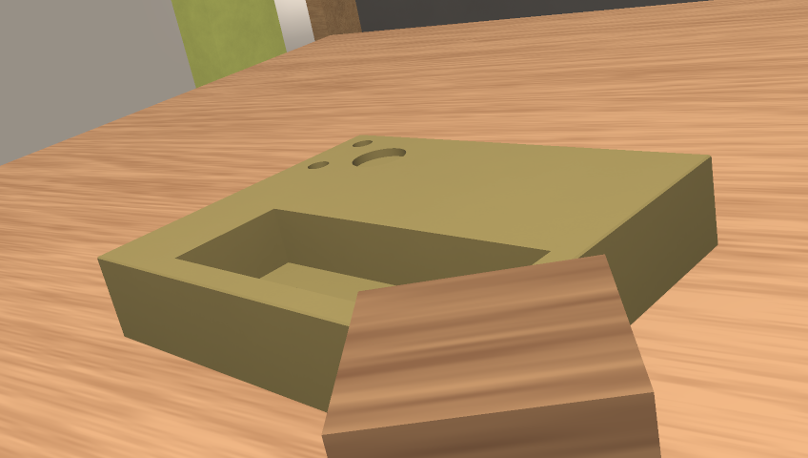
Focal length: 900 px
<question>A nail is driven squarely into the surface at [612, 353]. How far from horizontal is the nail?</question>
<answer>About 90°</answer>
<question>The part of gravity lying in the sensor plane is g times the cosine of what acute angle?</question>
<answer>About 21°</answer>
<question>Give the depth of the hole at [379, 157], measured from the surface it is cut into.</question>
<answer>About 0.003 m</answer>
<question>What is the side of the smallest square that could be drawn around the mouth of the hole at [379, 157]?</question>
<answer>About 0.020 m</answer>
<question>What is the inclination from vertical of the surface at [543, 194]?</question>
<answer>About 90°</answer>
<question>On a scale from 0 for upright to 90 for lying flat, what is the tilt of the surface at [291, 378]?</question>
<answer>About 0°</answer>
